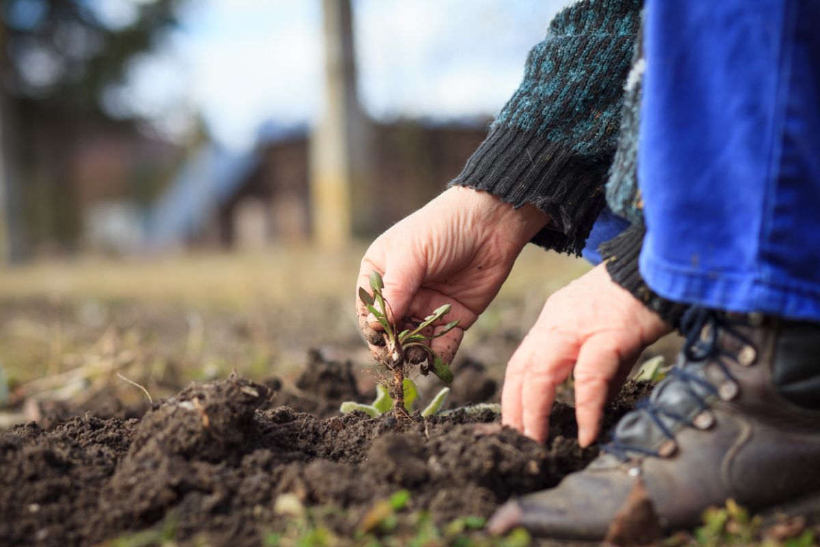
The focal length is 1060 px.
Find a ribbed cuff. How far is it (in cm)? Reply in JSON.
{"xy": [540, 182], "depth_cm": 70.5}
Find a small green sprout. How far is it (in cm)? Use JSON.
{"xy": [406, 340], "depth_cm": 67.3}
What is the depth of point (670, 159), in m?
0.560
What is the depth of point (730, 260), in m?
0.548
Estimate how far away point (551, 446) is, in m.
0.605
